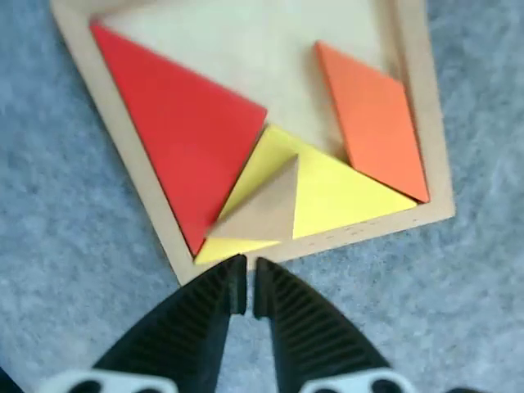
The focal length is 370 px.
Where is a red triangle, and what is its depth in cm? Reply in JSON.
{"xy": [197, 127], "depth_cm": 13.8}
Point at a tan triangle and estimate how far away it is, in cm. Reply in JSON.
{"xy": [264, 217], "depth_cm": 14.9}
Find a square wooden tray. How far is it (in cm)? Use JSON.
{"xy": [74, 14], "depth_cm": 12.6}
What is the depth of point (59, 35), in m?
0.136
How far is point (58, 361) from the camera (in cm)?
18.6
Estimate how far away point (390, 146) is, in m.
0.140
